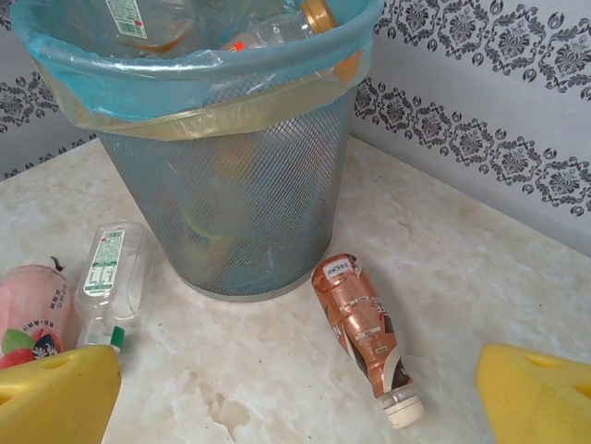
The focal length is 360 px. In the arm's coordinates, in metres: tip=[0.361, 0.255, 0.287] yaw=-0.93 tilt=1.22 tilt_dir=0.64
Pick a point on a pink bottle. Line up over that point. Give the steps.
Pink bottle: at (35, 298)
Where the gripper would land: below the picture
Error right in the picture ≈ -0.256 m
Error up in the picture ≈ 0.155 m
Picture right, in the arm's axes = (cos(yaw), sin(yaw)) = (cos(-0.93), sin(-0.93)) = (0.598, -0.802)
Picture up, in the arm's axes = (-sin(yaw), cos(yaw)) = (0.802, 0.598)
Move = error right × picture right + error up × picture up = -0.256 × (0.598, -0.802) + 0.155 × (0.802, 0.598) = (-0.029, 0.298) m
New position = tip + move = (0.361, 0.255) + (-0.029, 0.298) = (0.332, 0.553) m
Distance to move = √((-0.029)² + 0.298²) = 0.299 m
Lined up to begin with (within 0.02 m)? 0.299 ≥ 0.02, so no
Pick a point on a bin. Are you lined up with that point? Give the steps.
Bin: at (224, 143)
Where the gripper would land: below the picture
Error right in the picture ≈ -0.045 m
Error up in the picture ≈ 0.160 m
Picture right, in the arm's axes = (cos(yaw), sin(yaw)) = (cos(-0.93), sin(-0.93)) = (0.598, -0.802)
Picture up, in the arm's axes = (-sin(yaw), cos(yaw)) = (0.802, 0.598)
Move = error right × picture right + error up × picture up = -0.045 × (0.598, -0.802) + 0.160 × (0.802, 0.598) = (0.101, 0.132) m
New position = tip + move = (0.361, 0.255) + (0.101, 0.132) = (0.462, 0.387) m
Distance to move = √(0.101² + 0.132²) = 0.166 m
Lined up (within 0.02 m)? 0.166 ≥ 0.02, so no
